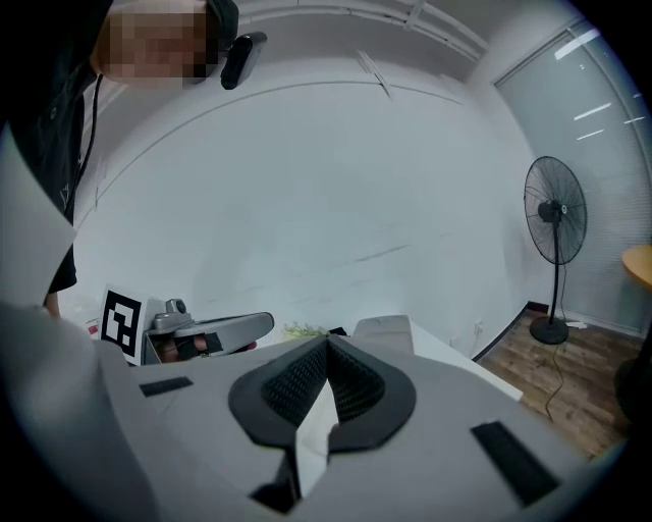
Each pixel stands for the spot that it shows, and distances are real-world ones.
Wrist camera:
(1) Based on this photo, what's the distance between the spot at (x=364, y=209) and the spot at (x=396, y=320)?
Solution: 49.2 cm.
(2) Report the depth value at the spot at (x=396, y=320).
Solution: 50.5 cm.
(3) Quick one: depth of the spot at (x=382, y=244)?
Solution: 69.2 cm.
(4) Estimate depth: the spot at (x=356, y=135).
Solution: 66.9 cm.
